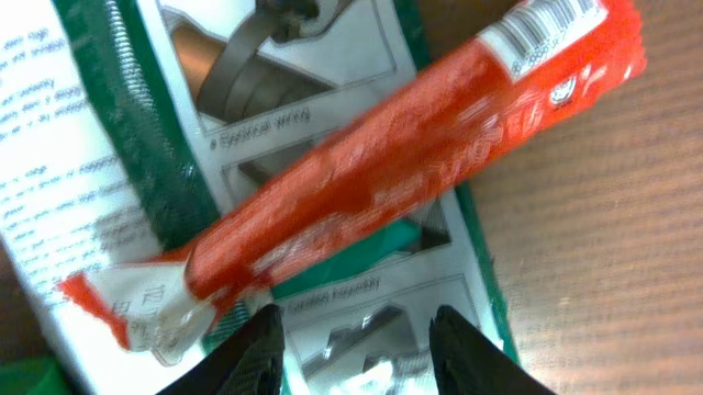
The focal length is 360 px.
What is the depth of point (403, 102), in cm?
7.6
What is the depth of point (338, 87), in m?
0.086
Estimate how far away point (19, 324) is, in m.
0.117
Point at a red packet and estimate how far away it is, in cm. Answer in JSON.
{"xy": [528, 75], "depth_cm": 7.2}
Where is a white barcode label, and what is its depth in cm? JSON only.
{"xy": [543, 25], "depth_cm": 7.0}
